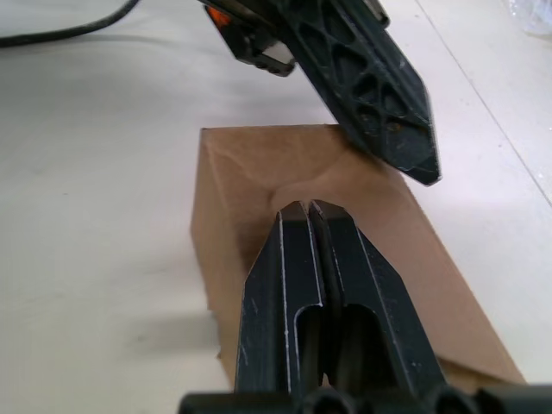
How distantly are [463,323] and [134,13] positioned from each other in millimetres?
256

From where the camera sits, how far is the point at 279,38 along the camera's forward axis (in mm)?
118

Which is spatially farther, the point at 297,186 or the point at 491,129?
the point at 491,129

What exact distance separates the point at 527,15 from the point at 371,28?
414mm

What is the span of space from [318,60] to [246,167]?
0.138ft

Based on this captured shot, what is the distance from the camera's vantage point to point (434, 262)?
0.111 meters

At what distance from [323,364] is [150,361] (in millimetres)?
89

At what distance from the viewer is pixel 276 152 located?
0.387 feet

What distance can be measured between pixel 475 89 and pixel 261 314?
0.306 m

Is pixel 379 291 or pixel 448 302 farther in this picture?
pixel 448 302

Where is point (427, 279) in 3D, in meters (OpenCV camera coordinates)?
(0.047, 0.023, 0.107)

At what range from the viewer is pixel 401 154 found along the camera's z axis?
0.375 ft

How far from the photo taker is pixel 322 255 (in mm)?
72

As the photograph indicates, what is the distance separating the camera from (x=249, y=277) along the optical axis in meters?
0.071

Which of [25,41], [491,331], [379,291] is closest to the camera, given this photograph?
[379,291]

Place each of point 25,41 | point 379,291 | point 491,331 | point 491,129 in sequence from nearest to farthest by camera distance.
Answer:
point 379,291 < point 491,331 < point 25,41 < point 491,129

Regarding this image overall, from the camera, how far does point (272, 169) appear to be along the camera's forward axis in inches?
4.49

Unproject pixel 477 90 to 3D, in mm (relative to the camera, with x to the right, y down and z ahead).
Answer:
(169, -99, 284)

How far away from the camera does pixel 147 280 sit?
0.141m

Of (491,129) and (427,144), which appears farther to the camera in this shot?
(491,129)

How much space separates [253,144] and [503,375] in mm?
101

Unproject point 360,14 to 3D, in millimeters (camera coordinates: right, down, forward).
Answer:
(25, -59, 103)

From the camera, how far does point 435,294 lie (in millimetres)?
105
